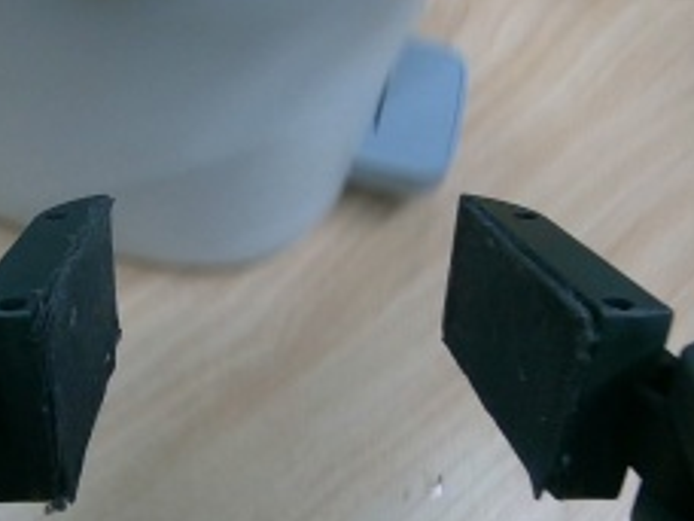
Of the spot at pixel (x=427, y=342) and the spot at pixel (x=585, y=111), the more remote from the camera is the spot at pixel (x=585, y=111).
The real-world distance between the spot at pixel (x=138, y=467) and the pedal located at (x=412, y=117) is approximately 14.6 cm.
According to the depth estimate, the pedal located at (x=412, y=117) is 23.6 cm from the camera.
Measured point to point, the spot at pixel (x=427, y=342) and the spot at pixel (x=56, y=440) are 15.9 cm apart.
